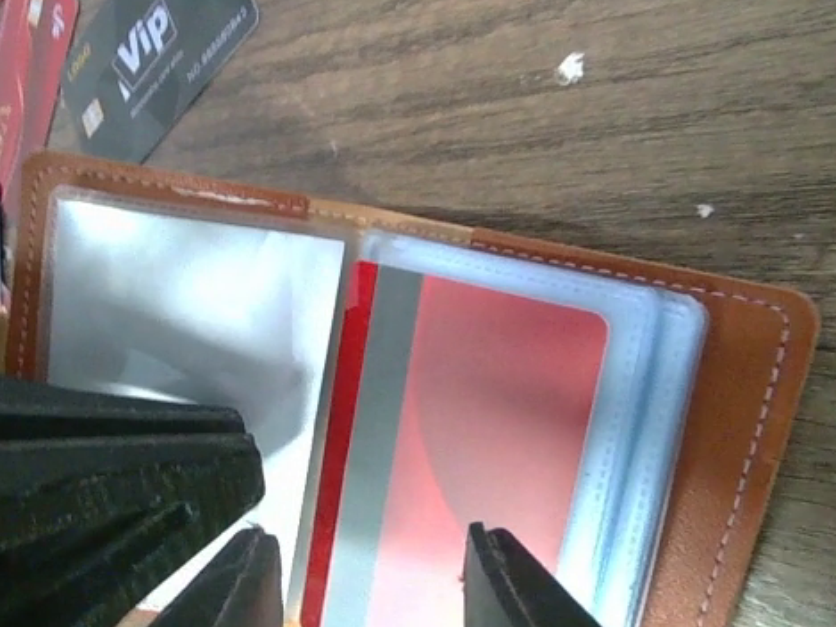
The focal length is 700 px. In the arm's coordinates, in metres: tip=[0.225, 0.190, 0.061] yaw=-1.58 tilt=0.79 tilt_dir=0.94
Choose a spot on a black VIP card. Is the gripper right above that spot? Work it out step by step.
Black VIP card: pixel (159, 43)
Going straight down, the gripper lands at: (504, 510)
Gap right in the picture ≈ -0.114 m
Gap up in the picture ≈ 0.113 m
Picture right, in the arm's axes = (cos(yaw), sin(yaw)) = (cos(-1.58), sin(-1.58)) = (-0.009, -1.000)
Picture up, in the arm's axes = (-sin(yaw), cos(yaw)) = (1.000, -0.009)
Move = gap right × picture right + gap up × picture up = -0.114 × (-0.009, -1.000) + 0.113 × (1.000, -0.009) = (0.114, 0.113) m
New position = tip + move = (0.225, 0.190) + (0.114, 0.113) = (0.339, 0.303) m
Distance to move = √(0.114² + 0.113²) = 0.161 m
Lined up (within 0.02 m)? 0.161 ≥ 0.02, so no
